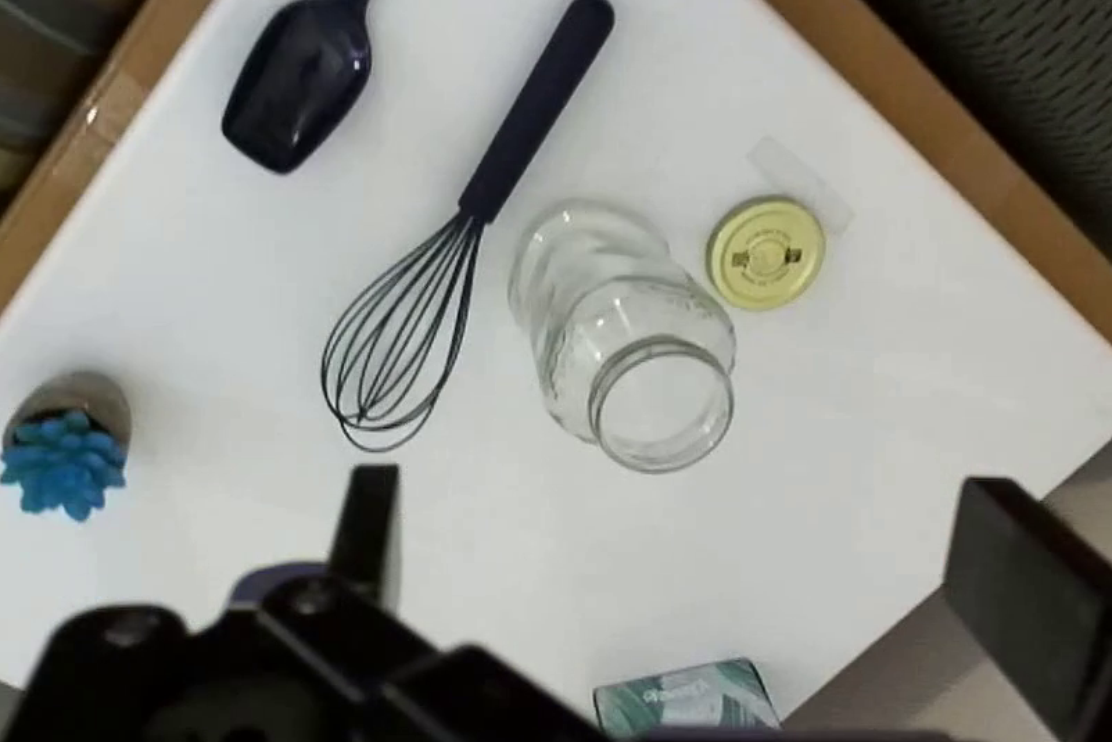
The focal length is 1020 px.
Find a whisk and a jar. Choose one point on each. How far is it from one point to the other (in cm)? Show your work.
Whisk: at (381, 369), depth ≈ 58.7 cm
Jar: at (628, 328), depth ≈ 42.8 cm
Difference in the image plane ≈ 12.3 cm
Depth difference = 58.7 − 42.8 = 15.9 cm
Total distance = √(difference in the image plane² + depth difference²) = √(12.3² + 15.9²) = 20.1 cm
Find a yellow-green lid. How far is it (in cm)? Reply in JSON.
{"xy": [764, 251], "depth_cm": 57.1}
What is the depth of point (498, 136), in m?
0.522
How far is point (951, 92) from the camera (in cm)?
63.5
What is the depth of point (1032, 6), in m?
0.584
